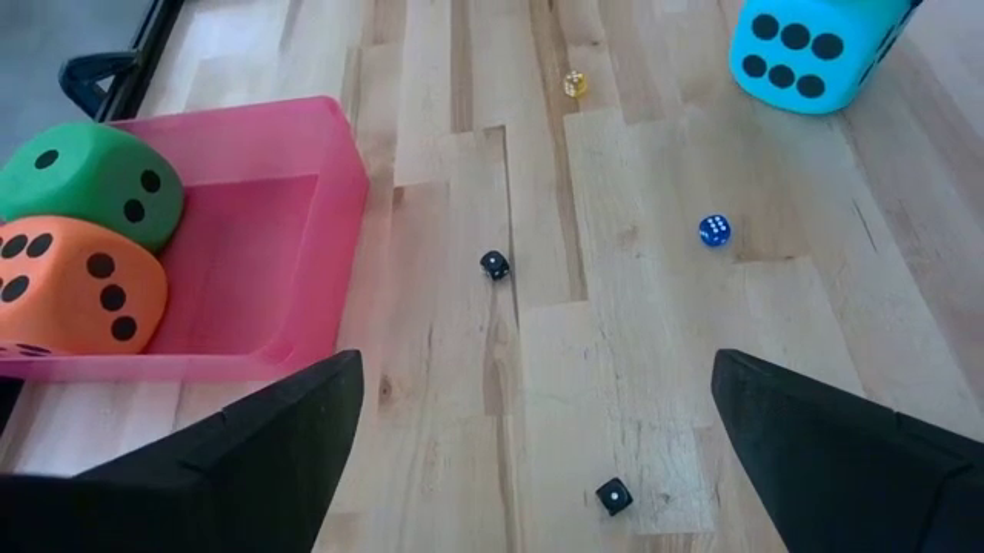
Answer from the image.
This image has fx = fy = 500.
* **delta to the bright green die @ column 83, row 174 (gripper frame) (centimetres; count right and down and forward as positive):** (-28.3, -1.1, 23.2)
* **the orange-red die @ column 83, row 289 lateral offset from jaws (centimetres; use signs: + is right):** -26.1
* **the orange-red die @ column 83, row 289 forward offset from the gripper tips along the gripper's pointing direction (centimetres):** 18.2
